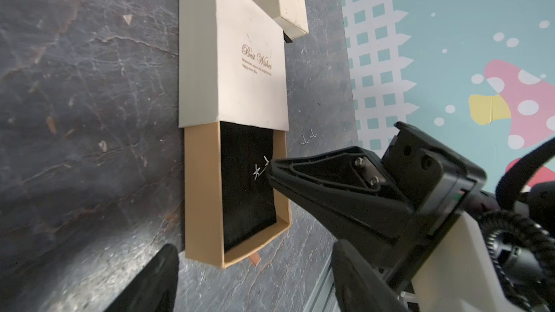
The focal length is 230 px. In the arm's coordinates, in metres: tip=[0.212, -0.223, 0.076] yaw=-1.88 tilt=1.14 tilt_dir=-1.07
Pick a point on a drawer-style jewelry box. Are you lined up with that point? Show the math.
Drawer-style jewelry box: pixel (231, 47)
Where the gripper would land if lowered straight down: (158, 238)
Gap right in the image ≈ 0.015 m
Gap up in the image ≈ 0.108 m
Image right, in the arm's axes = (cos(yaw), sin(yaw)) = (cos(-1.88), sin(-1.88)) = (-0.304, -0.953)
Image up, in the arm's axes = (-sin(yaw), cos(yaw)) = (0.953, -0.304)
Move = gap right * image right + gap up * image up = 0.015 * (-0.304, -0.953) + 0.108 * (0.953, -0.304) = (0.098, -0.047) m
New position = tip + move = (0.212, -0.223) + (0.098, -0.047) = (0.310, -0.270) m
Length of the move = sqrt(0.098^2 + (-0.047)^2) = 0.109 m
Lined up (within 0.02 m)? 0.109 >= 0.02, so no
